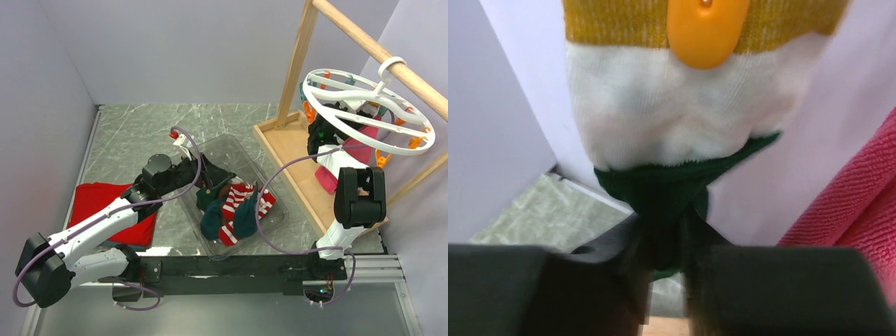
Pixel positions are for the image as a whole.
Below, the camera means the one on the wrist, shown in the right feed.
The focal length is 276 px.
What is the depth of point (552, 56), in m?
0.32
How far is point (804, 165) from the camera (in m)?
0.24
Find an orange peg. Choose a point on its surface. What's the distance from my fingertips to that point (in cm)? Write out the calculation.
Where the fingertips would meet: pixel (667, 200), depth: about 14.9 cm
Orange peg: pixel (707, 31), depth: about 6.5 cm
Ahead = object depth - fingertip depth = 6.5 - 14.9 = -8.4 cm
Right of the fingertips: about 1.2 cm
Down from the fingertips: about -5.1 cm
Total distance = sqrt(ahead^2 + right^2 + down^2) = sqrt((-8.4)^2 + 1.2^2 + (-5.1)^2) = 9.9 cm
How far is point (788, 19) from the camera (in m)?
0.07
